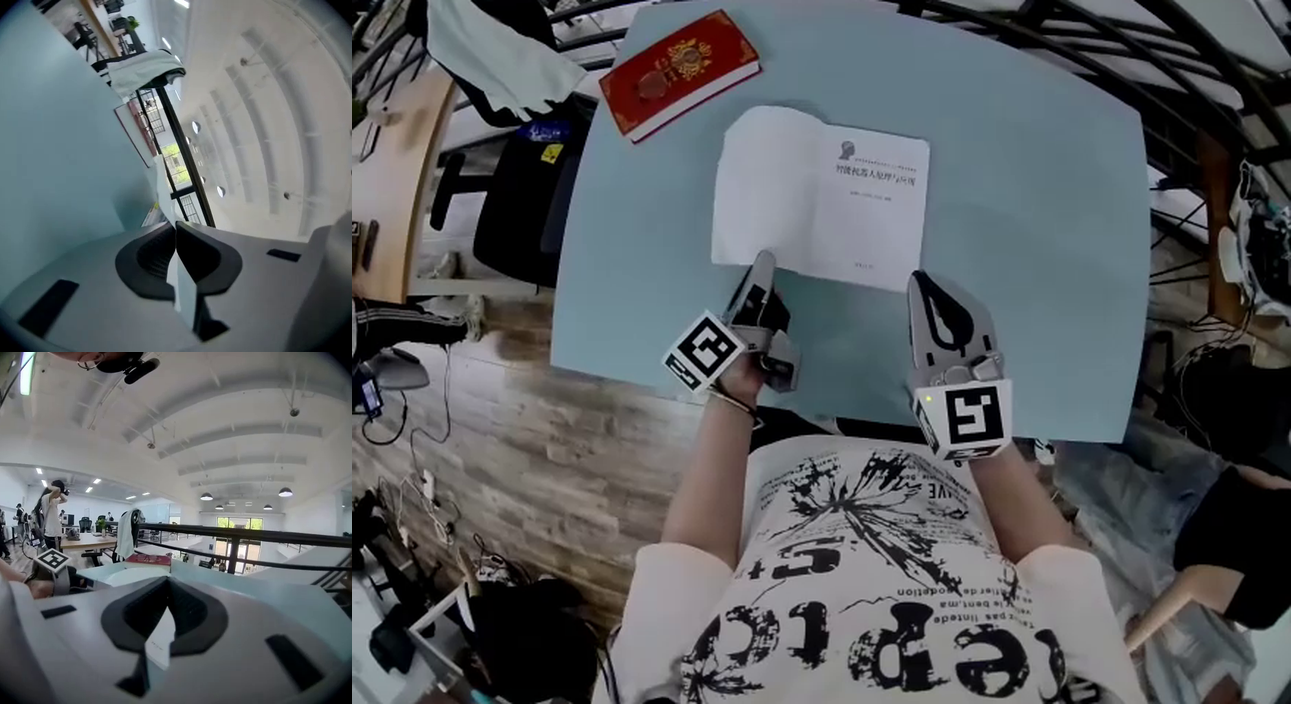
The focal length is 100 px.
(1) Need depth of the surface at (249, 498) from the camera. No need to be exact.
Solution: approximately 5.7 meters
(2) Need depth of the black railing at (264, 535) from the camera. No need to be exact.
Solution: approximately 0.6 meters
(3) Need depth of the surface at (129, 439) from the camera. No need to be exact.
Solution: approximately 2.5 meters
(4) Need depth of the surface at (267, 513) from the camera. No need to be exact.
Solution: approximately 5.3 meters
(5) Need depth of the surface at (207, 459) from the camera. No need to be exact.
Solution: approximately 3.9 meters
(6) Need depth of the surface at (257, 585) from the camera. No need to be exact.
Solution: approximately 0.4 meters
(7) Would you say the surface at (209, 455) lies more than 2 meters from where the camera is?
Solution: yes
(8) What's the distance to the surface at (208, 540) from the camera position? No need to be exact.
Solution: approximately 8.2 meters
